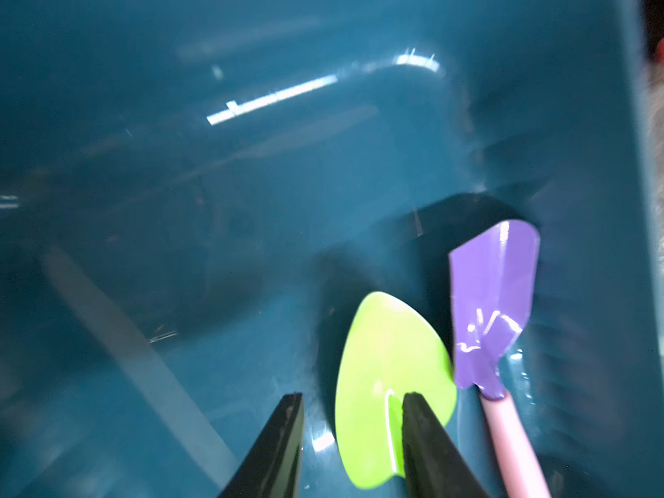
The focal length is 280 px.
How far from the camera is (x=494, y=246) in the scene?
0.140 metres

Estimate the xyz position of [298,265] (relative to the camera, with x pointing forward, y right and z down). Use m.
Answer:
(0.127, -0.015, 0.007)

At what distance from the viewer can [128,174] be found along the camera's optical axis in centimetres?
10.2

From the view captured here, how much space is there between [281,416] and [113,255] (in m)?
0.080

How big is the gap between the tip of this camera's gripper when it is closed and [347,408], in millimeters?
34

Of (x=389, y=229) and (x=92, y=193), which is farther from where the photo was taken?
(x=389, y=229)

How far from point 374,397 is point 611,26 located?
15.9cm

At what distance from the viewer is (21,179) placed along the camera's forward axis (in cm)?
9.4

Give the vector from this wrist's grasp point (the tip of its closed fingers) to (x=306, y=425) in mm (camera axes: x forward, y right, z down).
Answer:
(42, -19, 30)

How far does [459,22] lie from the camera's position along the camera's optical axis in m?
0.112

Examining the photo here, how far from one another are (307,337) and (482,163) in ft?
0.407

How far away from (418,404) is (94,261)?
0.117 m

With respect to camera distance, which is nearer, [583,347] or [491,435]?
[583,347]

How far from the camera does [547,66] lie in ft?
0.344

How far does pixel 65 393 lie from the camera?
0.105 m

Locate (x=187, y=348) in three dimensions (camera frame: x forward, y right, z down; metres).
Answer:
(0.116, -0.057, 0.037)

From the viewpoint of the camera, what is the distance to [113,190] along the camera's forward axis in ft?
0.333

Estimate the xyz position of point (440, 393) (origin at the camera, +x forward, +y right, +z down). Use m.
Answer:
(0.147, 0.060, 0.073)

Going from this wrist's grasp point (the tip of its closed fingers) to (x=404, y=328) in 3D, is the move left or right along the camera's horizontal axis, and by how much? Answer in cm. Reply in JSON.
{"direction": "right", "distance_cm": 2.6}

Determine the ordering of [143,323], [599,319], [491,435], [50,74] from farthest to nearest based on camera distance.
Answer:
[491,435] → [599,319] → [143,323] → [50,74]

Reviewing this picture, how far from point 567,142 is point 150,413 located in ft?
0.654

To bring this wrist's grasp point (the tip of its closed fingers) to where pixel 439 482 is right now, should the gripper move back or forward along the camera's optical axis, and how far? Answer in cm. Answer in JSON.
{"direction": "back", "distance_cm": 3.7}

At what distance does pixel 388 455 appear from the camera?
14.1 cm

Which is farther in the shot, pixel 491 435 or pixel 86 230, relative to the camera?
pixel 491 435

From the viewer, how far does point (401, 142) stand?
5.30 inches

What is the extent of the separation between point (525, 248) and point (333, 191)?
0.354 ft

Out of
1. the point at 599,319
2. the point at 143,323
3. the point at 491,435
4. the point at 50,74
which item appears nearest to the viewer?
the point at 50,74
